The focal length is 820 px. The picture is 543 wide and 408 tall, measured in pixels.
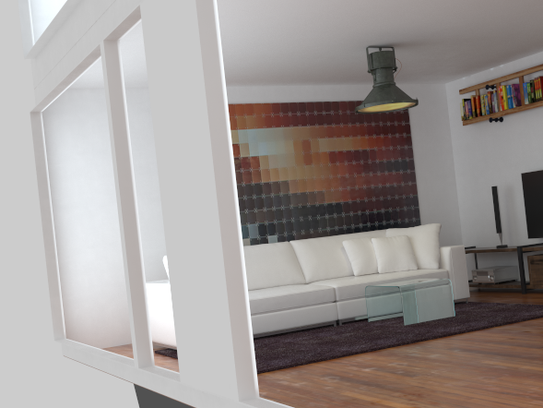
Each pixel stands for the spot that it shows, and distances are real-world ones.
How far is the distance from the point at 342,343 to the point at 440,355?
1068 millimetres

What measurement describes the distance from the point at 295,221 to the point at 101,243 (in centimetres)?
213

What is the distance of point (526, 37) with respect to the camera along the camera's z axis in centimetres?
772

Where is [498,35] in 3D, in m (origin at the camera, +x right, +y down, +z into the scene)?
(2.09, -1.55, 7.51)

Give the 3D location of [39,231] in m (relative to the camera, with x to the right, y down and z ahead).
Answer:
(-2.59, 0.31, 9.19)

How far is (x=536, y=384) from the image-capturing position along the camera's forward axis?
418cm

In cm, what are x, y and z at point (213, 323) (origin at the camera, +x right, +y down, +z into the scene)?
(-28, 58, 398)

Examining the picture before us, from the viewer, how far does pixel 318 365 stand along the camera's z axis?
5535 millimetres

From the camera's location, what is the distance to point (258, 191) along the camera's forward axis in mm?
8717

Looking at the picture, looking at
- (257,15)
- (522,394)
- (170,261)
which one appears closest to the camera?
(522,394)

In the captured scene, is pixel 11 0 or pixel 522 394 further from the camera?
pixel 11 0

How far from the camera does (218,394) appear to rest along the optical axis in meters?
4.00

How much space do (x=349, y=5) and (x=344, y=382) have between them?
275 centimetres

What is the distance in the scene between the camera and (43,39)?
695 centimetres

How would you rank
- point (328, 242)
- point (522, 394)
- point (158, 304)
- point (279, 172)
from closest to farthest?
1. point (522, 394)
2. point (158, 304)
3. point (328, 242)
4. point (279, 172)

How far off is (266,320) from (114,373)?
152 cm

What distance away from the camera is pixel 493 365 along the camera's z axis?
4.83 meters

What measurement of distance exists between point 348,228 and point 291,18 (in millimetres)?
3536

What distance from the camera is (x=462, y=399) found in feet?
13.2

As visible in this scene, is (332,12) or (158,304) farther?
(158,304)

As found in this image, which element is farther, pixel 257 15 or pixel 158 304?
pixel 158 304

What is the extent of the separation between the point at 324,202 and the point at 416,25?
9.13 feet

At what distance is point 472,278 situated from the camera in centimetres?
979
